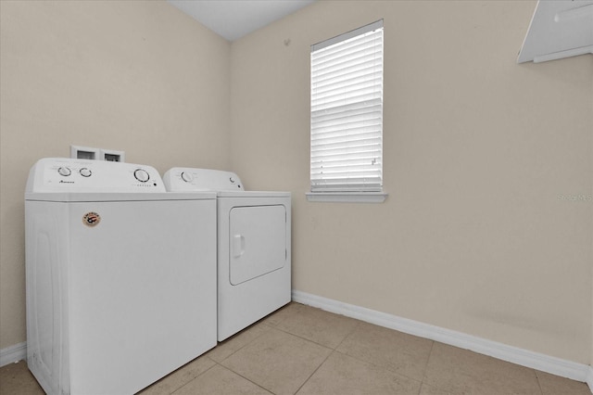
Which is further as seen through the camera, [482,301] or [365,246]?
[365,246]

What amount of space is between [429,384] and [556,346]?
0.66 meters

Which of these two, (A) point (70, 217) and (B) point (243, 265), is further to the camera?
(B) point (243, 265)

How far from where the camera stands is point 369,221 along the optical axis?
5.74 ft

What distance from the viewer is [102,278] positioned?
100 centimetres

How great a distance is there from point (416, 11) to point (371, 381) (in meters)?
2.07

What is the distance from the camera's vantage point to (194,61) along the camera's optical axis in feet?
7.09

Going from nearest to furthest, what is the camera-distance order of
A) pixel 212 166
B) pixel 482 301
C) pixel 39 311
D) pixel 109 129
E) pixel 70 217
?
pixel 70 217, pixel 39 311, pixel 482 301, pixel 109 129, pixel 212 166

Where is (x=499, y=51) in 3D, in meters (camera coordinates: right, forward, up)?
(1.06, 1.33, 0.76)

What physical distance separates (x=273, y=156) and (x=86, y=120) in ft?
4.15

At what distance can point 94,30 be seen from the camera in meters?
1.58

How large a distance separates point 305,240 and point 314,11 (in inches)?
70.0

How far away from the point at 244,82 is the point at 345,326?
222 cm

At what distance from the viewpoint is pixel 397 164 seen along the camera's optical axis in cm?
164

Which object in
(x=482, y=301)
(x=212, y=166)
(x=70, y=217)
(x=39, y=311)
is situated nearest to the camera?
(x=70, y=217)

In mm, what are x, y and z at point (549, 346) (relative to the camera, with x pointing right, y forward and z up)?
(1240, 1247, -728)

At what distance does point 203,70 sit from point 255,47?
0.51 metres

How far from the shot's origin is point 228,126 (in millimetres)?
2486

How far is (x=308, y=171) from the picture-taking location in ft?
6.61

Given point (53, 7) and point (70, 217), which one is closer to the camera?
point (70, 217)

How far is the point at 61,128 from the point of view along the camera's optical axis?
146cm

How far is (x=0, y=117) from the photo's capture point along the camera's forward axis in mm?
1271

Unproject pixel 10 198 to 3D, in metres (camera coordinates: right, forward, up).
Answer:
(-1.47, 1.31, -0.01)
